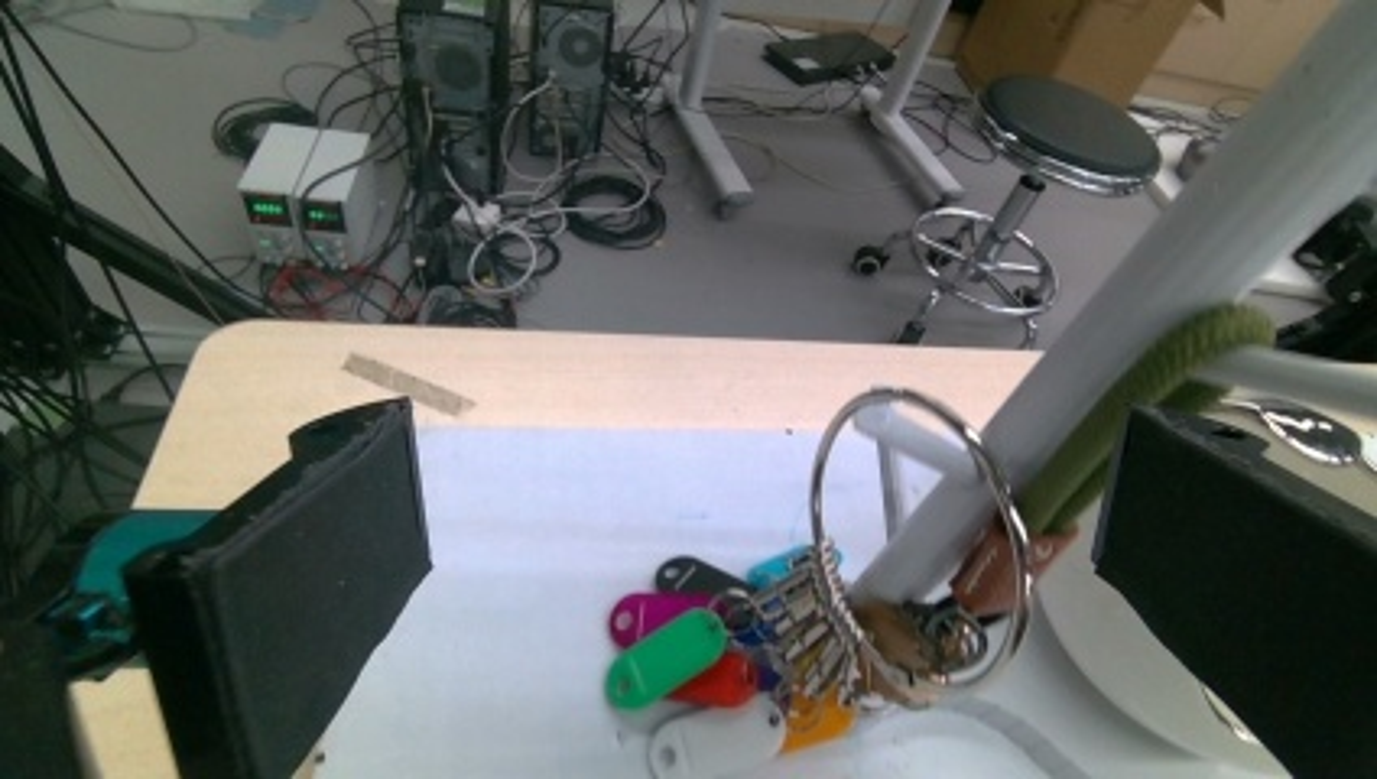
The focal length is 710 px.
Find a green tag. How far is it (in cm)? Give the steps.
Location: (677, 654)
Edge pixels: (608, 698), (718, 624)
Apparent size = sqrt((718 - 608)^2 + (698 - 624)^2) = 133 px
Actual size: about 4.8 cm
Depth = focal length * actual size / apparent size = 710 * 4.8 / 133 = 25.6 cm
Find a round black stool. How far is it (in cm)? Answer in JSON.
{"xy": [1063, 134], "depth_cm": 112.8}
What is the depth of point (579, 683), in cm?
25.7
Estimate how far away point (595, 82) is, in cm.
147.1
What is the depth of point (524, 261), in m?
1.347
